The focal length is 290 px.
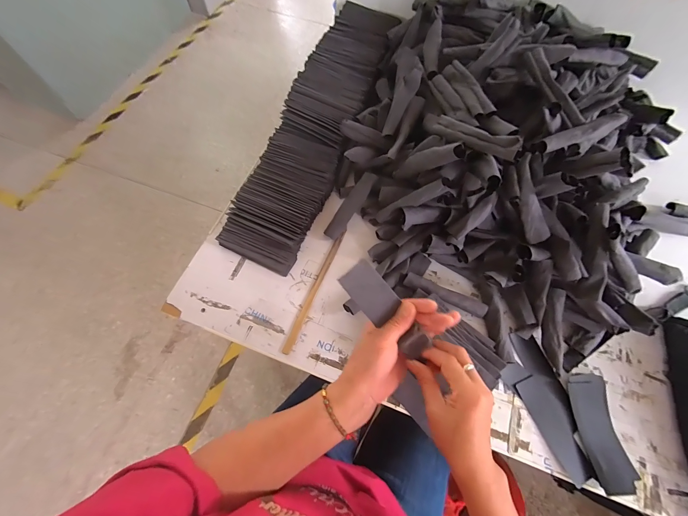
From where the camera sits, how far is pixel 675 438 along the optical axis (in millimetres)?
461

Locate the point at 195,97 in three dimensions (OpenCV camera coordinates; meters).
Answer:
(-0.971, -1.052, 1.890)

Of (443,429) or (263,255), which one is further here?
(263,255)

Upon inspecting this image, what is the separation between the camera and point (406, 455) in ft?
1.66

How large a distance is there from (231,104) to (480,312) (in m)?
1.98

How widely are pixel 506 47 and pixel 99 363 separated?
1.68 metres

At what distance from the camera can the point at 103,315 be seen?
1331 millimetres

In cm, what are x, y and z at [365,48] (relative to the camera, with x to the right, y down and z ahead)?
(5.1, -50.7, 70.0)

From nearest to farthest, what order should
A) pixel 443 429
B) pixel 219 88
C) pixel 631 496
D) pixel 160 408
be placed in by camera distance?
pixel 443 429 → pixel 631 496 → pixel 160 408 → pixel 219 88

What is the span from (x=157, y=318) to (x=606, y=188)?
1455 mm

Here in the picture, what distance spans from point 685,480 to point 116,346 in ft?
5.53

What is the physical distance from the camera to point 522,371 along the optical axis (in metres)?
0.49

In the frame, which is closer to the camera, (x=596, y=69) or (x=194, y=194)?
(x=596, y=69)

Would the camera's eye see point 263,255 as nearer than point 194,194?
Yes

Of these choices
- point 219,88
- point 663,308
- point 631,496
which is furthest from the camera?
point 219,88

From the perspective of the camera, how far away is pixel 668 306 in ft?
1.78

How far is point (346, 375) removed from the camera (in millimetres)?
338

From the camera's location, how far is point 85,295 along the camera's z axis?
136.5 centimetres

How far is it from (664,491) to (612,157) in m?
0.51

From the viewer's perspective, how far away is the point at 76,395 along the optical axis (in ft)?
3.73

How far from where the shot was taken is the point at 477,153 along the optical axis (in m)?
0.45

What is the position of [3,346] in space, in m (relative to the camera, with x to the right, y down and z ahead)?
(-1.568, 0.407, 1.328)

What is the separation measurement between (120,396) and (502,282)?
1.44m
